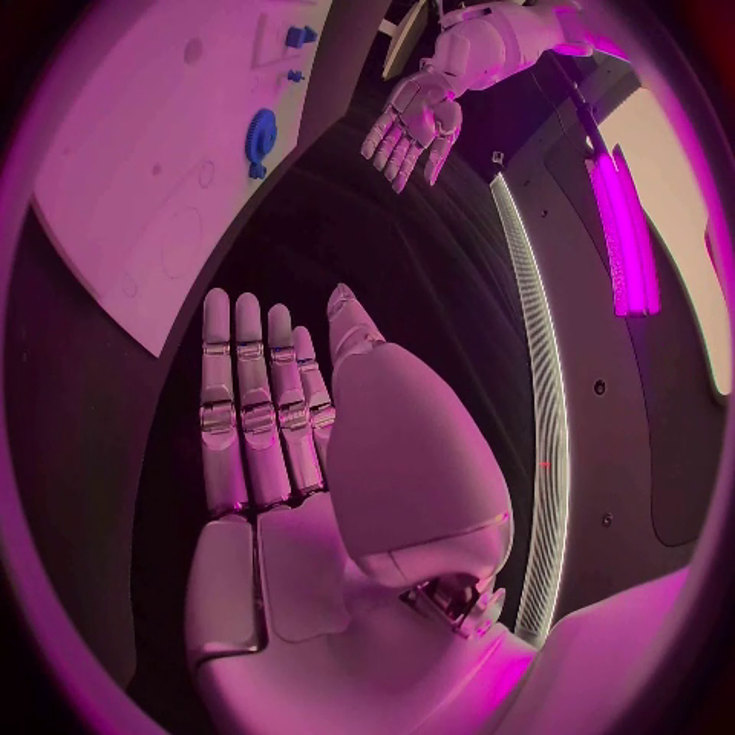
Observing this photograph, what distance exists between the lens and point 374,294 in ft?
2.376

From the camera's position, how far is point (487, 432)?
0.852m

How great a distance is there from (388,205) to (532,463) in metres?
1.537

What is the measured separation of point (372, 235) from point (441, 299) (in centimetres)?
40.8

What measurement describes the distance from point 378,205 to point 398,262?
11.82 inches

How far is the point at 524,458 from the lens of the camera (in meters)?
0.993

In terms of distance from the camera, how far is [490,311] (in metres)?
1.233

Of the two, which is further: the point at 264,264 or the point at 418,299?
the point at 418,299

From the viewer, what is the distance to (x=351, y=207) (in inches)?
31.92

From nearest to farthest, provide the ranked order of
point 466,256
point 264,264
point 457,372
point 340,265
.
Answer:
point 264,264, point 340,265, point 457,372, point 466,256

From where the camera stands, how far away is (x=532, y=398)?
1.249 meters

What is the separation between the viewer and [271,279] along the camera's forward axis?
0.540m

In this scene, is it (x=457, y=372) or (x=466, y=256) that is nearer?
(x=457, y=372)

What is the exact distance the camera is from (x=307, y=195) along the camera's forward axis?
2.331 feet

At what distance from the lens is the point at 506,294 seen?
1.501 meters

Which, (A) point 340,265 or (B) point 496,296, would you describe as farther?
(B) point 496,296

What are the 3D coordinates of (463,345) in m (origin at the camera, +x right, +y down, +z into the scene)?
(0.491, -0.084, 0.932)

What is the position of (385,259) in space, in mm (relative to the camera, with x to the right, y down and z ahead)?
(97, -356, 813)

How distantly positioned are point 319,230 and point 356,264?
169mm

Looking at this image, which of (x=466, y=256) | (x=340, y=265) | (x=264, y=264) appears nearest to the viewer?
(x=264, y=264)

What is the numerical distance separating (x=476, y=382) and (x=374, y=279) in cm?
62.4

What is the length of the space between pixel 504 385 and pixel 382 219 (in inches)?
39.56

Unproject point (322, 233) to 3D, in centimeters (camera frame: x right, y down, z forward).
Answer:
(-14.2, -38.7, 68.5)
